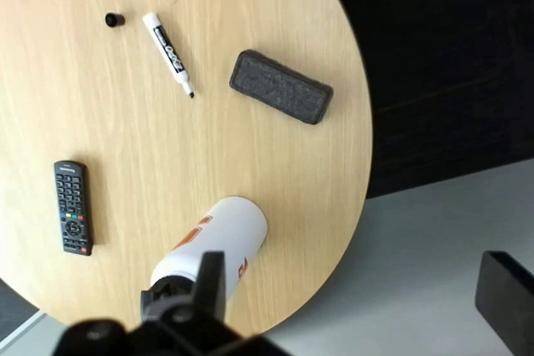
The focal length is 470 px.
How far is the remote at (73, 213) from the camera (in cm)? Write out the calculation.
Actual size ≈ 15.8 cm
Endpoints: (69, 160), (77, 254)
Size in the image = √((77 - 69)² + (254 - 160)²) = 94 px
Distance from the camera = focal length · actual size / size in the image = 470 · 15.8 / 94 = 79.0 cm
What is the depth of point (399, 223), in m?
1.13
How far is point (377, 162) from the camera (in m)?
1.39
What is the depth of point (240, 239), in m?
0.62
